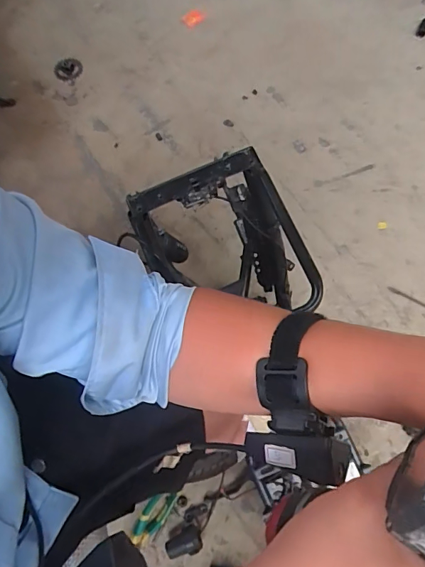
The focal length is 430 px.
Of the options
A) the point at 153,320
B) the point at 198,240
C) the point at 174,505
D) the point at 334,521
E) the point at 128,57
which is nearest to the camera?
the point at 334,521

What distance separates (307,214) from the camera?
1.142 m

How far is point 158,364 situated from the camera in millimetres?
329

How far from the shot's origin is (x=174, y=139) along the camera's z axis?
1.181 m

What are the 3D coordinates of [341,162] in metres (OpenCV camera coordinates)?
(0.356, -0.334, 1.193)

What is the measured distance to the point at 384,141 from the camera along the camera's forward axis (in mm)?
1220

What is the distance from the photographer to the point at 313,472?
0.288 metres

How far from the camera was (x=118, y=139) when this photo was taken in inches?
46.75

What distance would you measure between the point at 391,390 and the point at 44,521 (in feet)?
1.234

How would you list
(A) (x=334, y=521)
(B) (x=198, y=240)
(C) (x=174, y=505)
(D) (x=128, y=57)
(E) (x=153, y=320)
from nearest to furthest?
(A) (x=334, y=521)
(E) (x=153, y=320)
(C) (x=174, y=505)
(B) (x=198, y=240)
(D) (x=128, y=57)

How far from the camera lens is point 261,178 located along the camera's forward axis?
0.654 meters

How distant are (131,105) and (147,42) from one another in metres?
0.221

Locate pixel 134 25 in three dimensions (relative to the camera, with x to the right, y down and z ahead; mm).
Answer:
(-229, -761, 1275)

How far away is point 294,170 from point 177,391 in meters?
0.938

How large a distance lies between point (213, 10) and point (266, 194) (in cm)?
89.2

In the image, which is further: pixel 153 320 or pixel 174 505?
pixel 174 505

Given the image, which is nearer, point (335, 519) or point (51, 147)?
point (335, 519)

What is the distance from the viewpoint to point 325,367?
0.922 feet

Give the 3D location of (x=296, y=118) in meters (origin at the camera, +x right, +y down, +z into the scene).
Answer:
(0.236, -0.468, 1.225)

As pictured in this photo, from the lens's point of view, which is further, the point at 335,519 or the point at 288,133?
the point at 288,133

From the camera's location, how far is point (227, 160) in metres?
0.632

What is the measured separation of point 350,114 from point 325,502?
124.3 centimetres

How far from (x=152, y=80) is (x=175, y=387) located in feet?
3.587
